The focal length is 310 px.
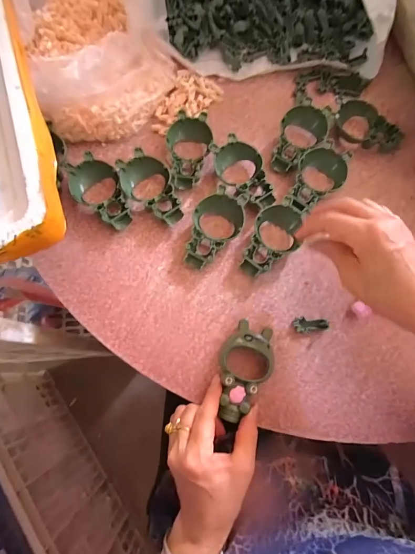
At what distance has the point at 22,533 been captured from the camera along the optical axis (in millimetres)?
565

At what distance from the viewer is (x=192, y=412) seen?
316mm

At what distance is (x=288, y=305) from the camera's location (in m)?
0.365

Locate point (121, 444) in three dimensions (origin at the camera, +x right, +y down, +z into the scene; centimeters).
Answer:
(-29.2, 56.5, 104.9)

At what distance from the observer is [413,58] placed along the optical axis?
0.427 meters

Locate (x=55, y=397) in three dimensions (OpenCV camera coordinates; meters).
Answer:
(-0.511, 0.405, 1.047)

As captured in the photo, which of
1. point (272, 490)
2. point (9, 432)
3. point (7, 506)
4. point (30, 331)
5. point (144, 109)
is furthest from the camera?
point (9, 432)

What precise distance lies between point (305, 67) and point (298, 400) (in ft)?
1.498

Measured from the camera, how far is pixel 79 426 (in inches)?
41.28

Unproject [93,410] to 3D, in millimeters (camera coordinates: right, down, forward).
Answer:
(-391, 460, 1068)

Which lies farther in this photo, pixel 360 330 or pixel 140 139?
pixel 140 139

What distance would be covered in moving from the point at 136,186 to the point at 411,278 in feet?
1.047

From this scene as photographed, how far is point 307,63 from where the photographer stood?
1.480 feet

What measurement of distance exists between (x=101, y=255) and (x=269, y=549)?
0.337 metres

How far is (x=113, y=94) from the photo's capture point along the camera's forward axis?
39.8 cm

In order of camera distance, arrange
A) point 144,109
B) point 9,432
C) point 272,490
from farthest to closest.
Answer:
point 9,432 > point 144,109 > point 272,490

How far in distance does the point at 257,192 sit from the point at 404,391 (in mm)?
287

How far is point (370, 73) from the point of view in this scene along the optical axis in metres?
0.449

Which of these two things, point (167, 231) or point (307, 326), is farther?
point (167, 231)

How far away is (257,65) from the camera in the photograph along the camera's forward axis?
458mm

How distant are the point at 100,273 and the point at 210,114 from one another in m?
0.266

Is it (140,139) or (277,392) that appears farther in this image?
(140,139)

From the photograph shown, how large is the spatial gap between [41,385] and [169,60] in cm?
99.7
